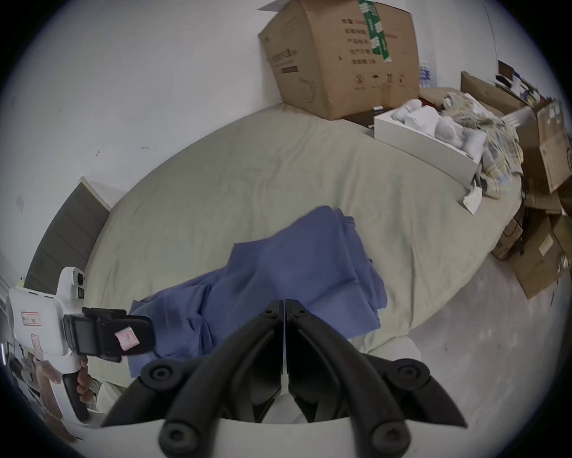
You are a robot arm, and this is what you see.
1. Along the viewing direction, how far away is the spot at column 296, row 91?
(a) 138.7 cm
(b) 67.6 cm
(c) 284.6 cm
(b)
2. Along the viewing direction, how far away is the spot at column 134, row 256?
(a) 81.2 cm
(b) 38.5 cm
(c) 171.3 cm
(b)
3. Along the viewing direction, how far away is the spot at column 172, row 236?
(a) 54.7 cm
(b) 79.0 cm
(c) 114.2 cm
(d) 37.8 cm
(d)
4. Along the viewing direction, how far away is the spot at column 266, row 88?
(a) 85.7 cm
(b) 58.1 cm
(a)
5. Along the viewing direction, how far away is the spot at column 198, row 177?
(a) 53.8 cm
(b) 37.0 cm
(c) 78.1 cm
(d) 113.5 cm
(a)
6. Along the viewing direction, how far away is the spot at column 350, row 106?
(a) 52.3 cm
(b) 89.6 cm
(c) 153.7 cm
(a)
